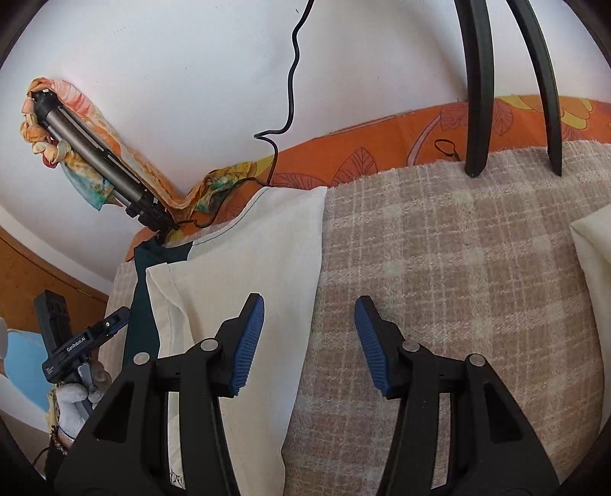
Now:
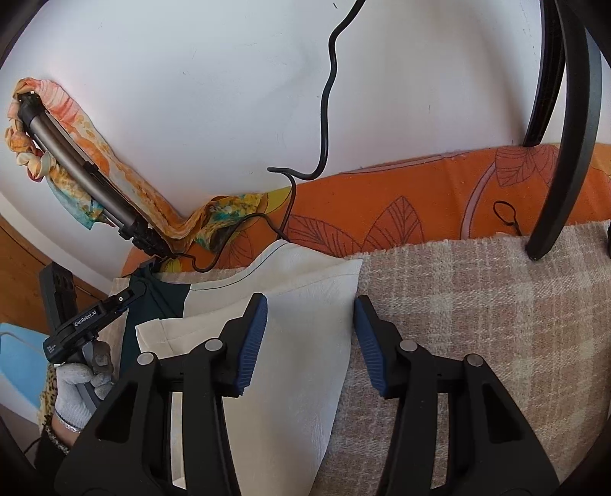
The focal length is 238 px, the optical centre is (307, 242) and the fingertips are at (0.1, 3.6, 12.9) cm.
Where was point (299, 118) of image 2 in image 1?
[276, 95]
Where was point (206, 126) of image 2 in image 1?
[203, 108]
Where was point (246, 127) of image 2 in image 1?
[235, 105]
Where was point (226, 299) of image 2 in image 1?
[223, 241]
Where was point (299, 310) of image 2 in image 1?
[280, 230]
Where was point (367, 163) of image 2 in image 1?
[334, 129]
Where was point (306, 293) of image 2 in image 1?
[284, 216]
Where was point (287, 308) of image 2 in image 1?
[271, 231]
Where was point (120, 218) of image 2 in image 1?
[128, 196]
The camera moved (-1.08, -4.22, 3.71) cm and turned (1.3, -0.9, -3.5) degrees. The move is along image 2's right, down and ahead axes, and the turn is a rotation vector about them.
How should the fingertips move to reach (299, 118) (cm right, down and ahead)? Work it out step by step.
Match in image 1: (276, 95)
Lens distortion: too large to triangulate
Estimated depth: about 14.6 cm
Right of the camera: about -0.5 cm
Down from the camera: about -8.5 cm
Offset = (right, down, depth) - fingertips = (-0.5, -8.5, 14.6) - (0.1, 3.6, 12.9) = (-0.6, -12.1, 1.7) cm
Between the fingers? no
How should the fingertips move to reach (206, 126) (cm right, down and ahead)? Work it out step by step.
Match in image 1: (203, 108)
Lens distortion: too large to triangulate
Estimated depth: about 16.0 cm
Right of the camera: about -8.0 cm
Down from the camera: about -9.2 cm
Offset = (right, down, depth) - fingertips = (-8.0, -9.2, 16.0) - (0.1, 3.6, 12.9) = (-8.1, -12.8, 3.1) cm
Between the fingers? no
